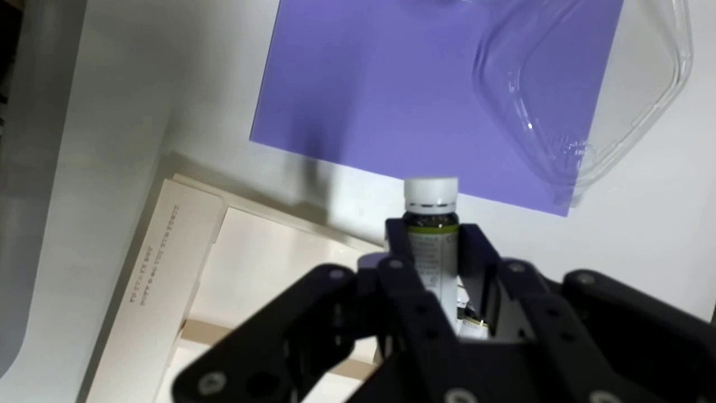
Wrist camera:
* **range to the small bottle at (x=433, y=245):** 16.0 centimetres.
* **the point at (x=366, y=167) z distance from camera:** 29.7 centimetres.
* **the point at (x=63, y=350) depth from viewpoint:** 25.6 centimetres.
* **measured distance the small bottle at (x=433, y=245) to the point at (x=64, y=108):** 23.3 centimetres.
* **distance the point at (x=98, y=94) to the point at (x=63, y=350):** 16.0 centimetres.
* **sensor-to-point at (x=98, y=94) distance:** 24.8 centimetres.
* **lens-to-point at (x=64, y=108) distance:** 24.5 centimetres.
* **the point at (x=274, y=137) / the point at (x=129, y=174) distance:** 9.3 centimetres.
